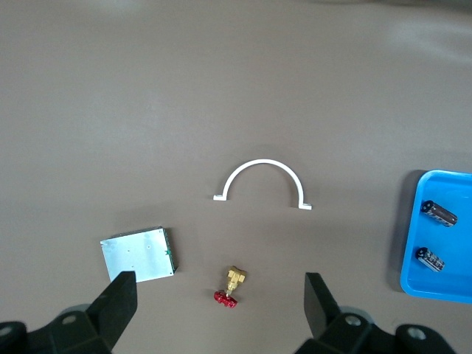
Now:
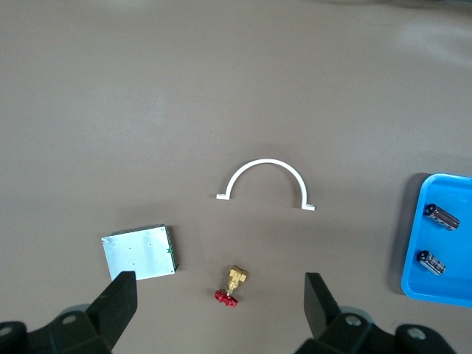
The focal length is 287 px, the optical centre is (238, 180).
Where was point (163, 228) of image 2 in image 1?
[161, 230]
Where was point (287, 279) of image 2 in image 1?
[286, 279]
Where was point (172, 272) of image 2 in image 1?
[171, 274]
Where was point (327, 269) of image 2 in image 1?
[326, 268]
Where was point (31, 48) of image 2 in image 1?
[28, 55]
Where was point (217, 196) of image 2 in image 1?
[215, 197]
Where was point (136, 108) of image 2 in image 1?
[132, 111]
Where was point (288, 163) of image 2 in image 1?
[284, 163]
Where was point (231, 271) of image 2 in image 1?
[230, 271]
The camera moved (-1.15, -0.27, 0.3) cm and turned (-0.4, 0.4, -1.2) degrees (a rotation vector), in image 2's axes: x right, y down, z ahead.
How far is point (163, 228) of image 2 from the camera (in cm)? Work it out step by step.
Match in image 1: (161, 230)
Lens distortion: small
Corrected for the turn = (161, 230) rotated by (0.4, -0.4, 1.2) degrees = (158, 226)
Disparity in x = 158 - 163 = -5 px, too small to triangulate
Estimated depth ~ 56.4 cm
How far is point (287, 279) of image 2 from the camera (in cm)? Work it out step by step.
Match in image 1: (286, 279)
Lens distortion: small
Corrected for the turn = (286, 279) rotated by (0.4, -0.4, 1.2) degrees = (282, 278)
Disparity in x = 282 - 287 = -5 px, too small to triangulate
Estimated depth ~ 61.0 cm
